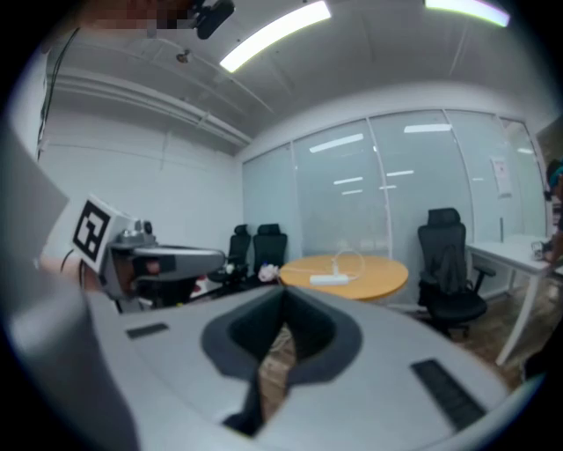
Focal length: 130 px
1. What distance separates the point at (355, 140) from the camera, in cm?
132.5 cm
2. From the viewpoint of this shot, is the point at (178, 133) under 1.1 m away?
no
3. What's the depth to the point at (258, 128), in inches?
85.4 in
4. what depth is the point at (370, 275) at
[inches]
28.9 in
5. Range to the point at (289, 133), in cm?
180.2 cm
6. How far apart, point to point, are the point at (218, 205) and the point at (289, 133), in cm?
163.3 cm
